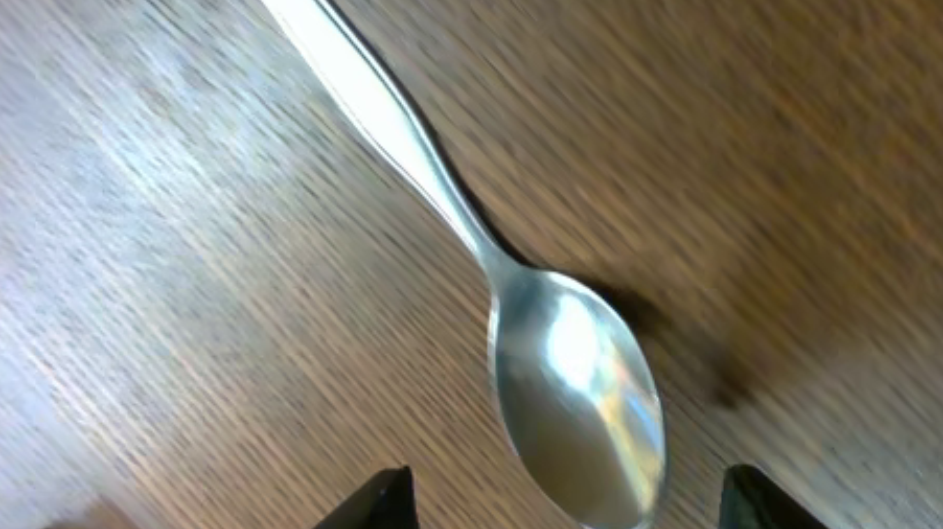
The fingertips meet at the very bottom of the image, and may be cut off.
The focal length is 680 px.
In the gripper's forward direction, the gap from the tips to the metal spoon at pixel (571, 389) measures 0.7 inches.
